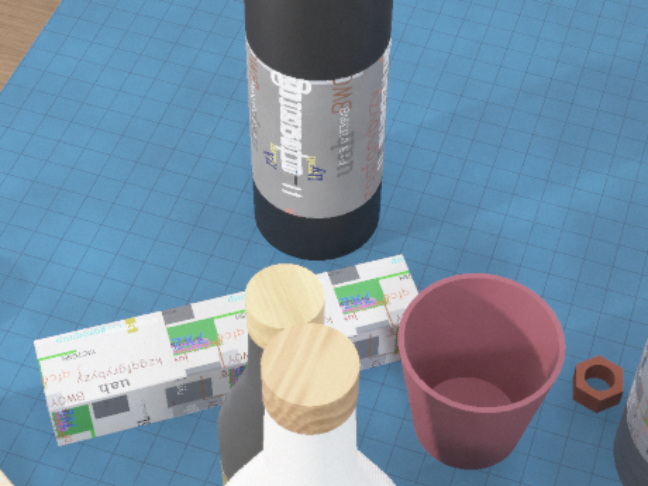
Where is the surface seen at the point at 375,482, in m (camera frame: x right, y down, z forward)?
(0.018, 0.084, 0.493)

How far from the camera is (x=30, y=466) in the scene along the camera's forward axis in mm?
745

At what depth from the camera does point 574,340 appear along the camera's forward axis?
79.7 cm

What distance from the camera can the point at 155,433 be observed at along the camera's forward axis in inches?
29.85

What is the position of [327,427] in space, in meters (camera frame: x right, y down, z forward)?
(0.001, 0.056, 0.431)

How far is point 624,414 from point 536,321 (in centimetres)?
6.8

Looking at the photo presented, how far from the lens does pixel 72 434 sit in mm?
747

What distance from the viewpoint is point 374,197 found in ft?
2.671

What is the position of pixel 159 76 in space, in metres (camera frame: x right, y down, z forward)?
(-0.107, -0.108, 0.922)

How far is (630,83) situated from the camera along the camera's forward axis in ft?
3.026

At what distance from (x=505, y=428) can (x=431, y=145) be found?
244 millimetres

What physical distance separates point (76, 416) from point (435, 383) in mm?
193

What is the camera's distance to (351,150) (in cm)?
76.0

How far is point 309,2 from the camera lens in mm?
677

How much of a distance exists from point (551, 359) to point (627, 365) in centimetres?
9.5

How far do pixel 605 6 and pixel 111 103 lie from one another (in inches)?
13.52

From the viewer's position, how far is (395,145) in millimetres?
887
